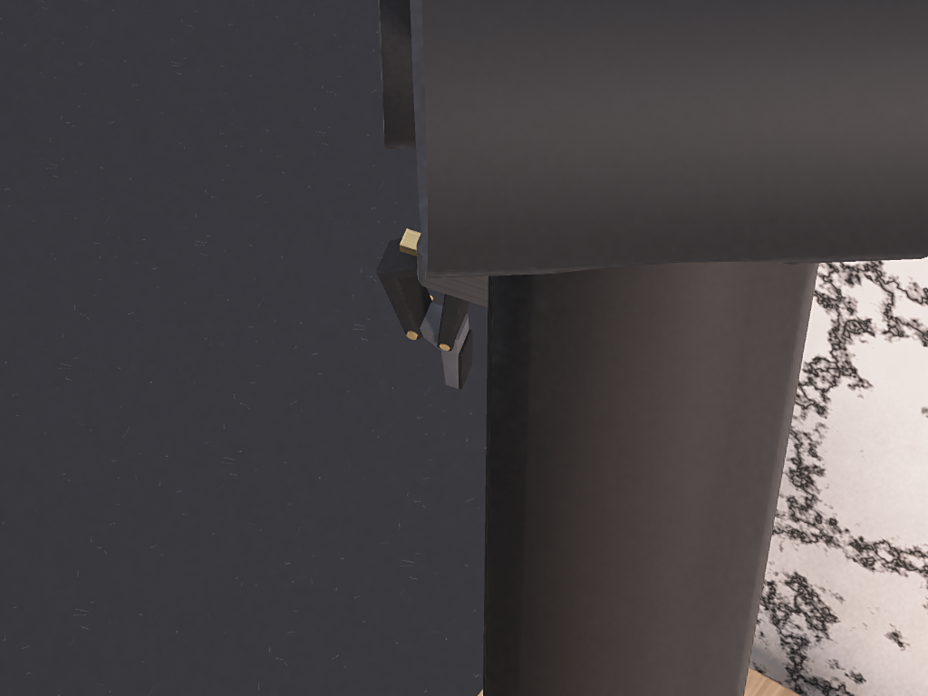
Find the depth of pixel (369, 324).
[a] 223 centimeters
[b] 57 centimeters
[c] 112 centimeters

[a]

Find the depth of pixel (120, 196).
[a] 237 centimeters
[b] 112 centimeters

[a]

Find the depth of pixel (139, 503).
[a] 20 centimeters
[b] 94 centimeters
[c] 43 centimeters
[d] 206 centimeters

[d]

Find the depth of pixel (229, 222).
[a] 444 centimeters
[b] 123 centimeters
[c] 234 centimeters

[c]

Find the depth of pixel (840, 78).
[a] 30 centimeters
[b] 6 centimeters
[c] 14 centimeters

[a]

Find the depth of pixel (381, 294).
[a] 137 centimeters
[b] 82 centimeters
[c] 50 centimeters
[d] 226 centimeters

[d]

